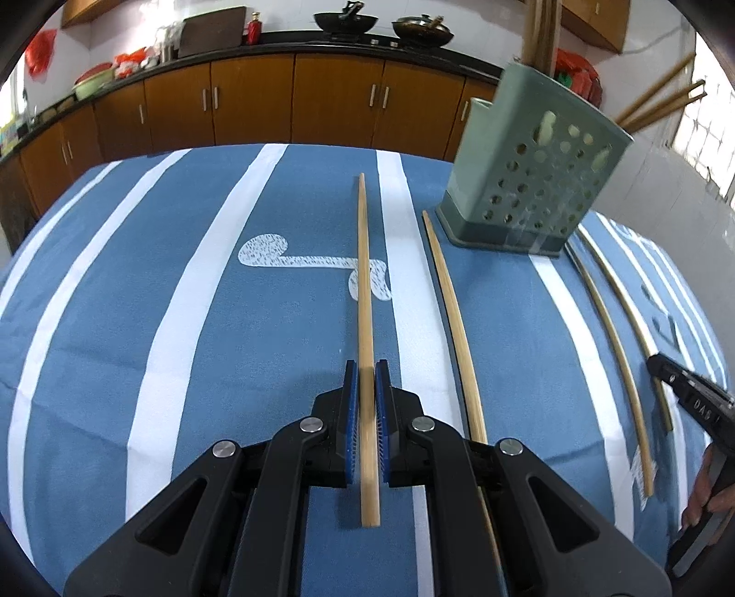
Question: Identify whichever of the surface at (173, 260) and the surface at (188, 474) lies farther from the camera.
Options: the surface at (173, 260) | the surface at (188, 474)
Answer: the surface at (173, 260)

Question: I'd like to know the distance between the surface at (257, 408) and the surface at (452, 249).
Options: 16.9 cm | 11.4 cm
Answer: 16.9 cm

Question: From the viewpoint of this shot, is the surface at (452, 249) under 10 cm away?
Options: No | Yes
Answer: No

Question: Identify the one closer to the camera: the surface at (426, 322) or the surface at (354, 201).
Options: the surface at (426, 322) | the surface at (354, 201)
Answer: the surface at (426, 322)

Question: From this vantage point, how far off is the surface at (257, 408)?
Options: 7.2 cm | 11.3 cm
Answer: 11.3 cm

